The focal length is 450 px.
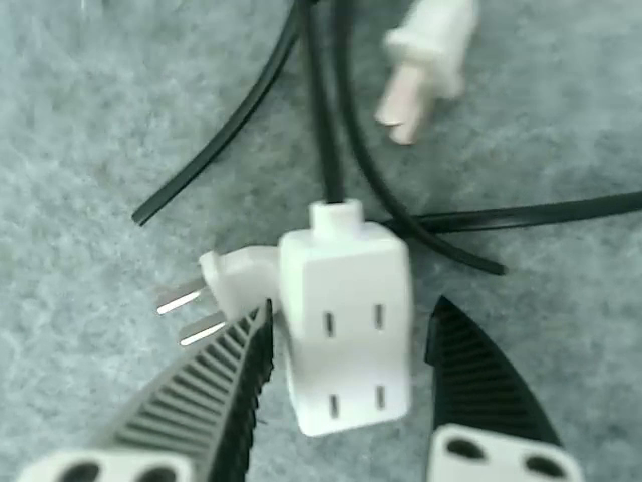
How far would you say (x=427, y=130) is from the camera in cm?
12.2

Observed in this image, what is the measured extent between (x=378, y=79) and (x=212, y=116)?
0.152 feet

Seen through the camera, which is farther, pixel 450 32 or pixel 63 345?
pixel 63 345

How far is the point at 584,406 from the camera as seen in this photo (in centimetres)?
13.1

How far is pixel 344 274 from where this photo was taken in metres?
0.10

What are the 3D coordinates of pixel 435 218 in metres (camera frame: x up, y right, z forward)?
(0.006, 0.032, 0.123)

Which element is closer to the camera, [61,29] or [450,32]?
[450,32]

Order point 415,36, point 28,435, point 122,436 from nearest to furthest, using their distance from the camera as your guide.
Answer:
point 122,436
point 415,36
point 28,435

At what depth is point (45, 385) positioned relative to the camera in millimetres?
140

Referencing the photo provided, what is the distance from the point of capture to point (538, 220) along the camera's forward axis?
0.12m

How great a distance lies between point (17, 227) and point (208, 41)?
78mm

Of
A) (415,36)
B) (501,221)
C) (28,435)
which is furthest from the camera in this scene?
(28,435)

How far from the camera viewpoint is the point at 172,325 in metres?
0.13

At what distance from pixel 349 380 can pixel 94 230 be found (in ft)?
0.28

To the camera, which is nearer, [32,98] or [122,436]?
[122,436]

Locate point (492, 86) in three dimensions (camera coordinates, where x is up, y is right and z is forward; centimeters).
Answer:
(4.0, 4.5, 11.9)

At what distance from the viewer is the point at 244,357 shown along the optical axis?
99 millimetres

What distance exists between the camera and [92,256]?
0.436 feet

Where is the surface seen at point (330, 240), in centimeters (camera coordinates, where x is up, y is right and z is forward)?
(0.0, 0.3, 10.1)

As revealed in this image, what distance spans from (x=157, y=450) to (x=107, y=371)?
0.07m

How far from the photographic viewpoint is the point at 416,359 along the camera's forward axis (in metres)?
0.13

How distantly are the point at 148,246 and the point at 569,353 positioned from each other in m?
0.12
